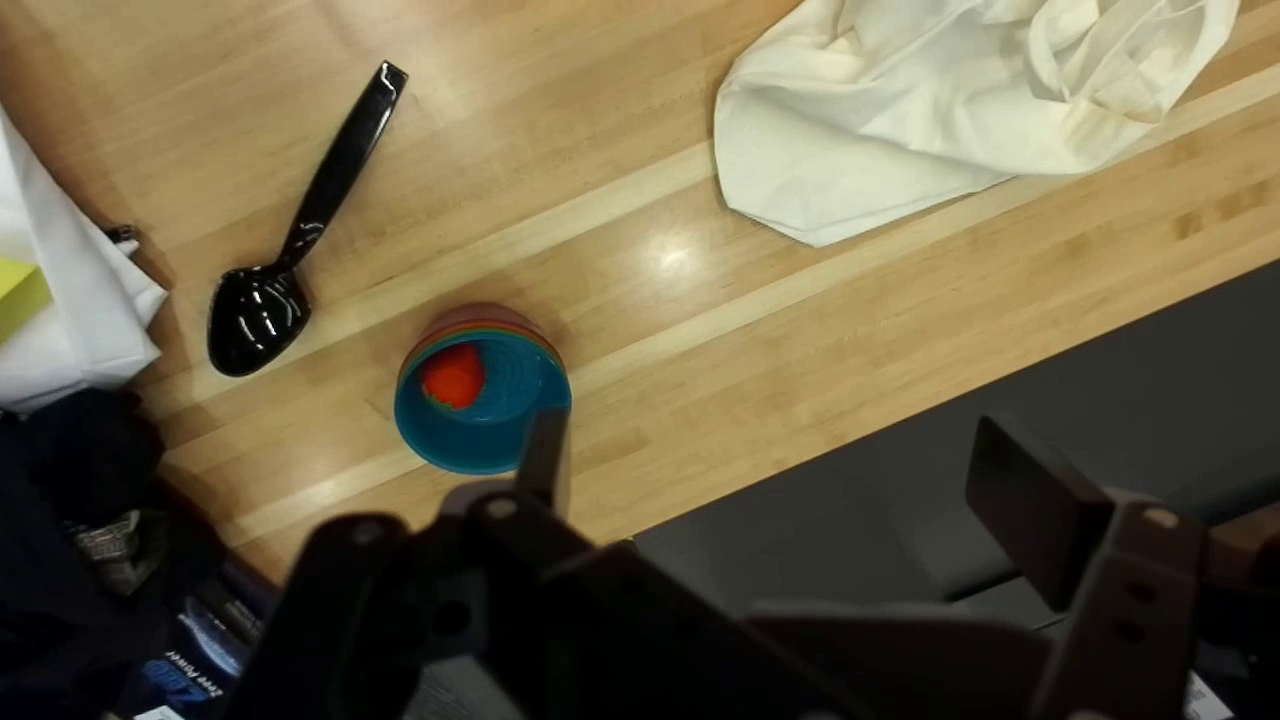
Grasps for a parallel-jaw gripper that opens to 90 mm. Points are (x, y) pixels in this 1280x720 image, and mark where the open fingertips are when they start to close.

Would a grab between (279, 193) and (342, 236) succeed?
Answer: Yes

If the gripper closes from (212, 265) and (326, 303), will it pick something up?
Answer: Yes

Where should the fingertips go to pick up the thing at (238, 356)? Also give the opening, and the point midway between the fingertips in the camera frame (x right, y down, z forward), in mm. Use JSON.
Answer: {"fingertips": [[276, 214], [338, 240]], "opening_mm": 39, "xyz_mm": [-214, -86, 473]}

